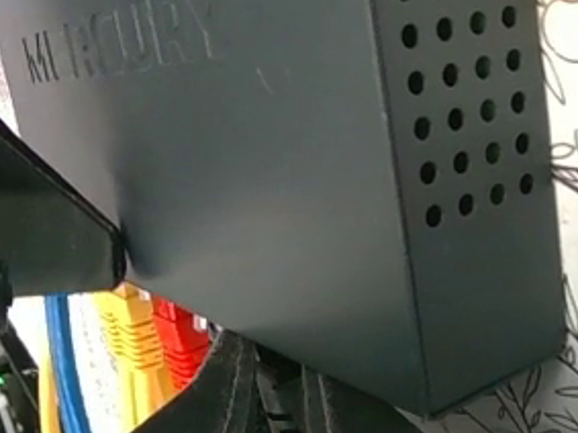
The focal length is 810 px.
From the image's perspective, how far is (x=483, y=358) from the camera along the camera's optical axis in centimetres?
9.7

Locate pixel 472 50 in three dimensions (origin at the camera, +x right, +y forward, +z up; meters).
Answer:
(0.021, 0.091, 0.019)

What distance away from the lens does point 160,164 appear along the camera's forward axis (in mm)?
139

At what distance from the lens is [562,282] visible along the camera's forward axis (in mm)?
103

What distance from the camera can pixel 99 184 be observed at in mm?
171

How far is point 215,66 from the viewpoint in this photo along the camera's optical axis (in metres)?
0.113

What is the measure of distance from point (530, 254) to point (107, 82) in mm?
87

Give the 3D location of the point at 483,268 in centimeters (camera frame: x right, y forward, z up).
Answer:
(2.3, 9.5, -0.6)

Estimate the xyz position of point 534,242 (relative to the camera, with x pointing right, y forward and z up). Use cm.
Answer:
(3.0, 9.9, -0.3)

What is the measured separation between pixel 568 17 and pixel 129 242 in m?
0.101

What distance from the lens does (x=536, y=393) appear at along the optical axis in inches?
4.41

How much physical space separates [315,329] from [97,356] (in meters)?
0.212

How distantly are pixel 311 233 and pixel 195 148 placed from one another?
3.1 centimetres

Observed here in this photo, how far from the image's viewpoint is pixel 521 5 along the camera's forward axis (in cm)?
9.4

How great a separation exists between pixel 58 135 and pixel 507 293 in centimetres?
12.2

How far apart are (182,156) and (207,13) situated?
0.027 m

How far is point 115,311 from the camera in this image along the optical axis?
216 millimetres

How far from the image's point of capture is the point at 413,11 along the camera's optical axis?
0.086m
